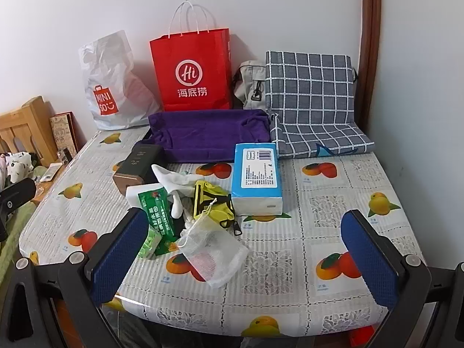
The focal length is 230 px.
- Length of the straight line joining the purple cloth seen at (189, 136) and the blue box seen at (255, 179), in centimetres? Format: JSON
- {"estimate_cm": 30.3}
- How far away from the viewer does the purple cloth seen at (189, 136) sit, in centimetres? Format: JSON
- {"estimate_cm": 64.1}
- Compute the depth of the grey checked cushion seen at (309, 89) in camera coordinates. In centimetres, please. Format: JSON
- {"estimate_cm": 61.9}
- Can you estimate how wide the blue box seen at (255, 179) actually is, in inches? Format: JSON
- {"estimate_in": 3.5}
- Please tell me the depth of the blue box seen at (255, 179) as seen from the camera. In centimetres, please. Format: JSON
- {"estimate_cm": 41.2}
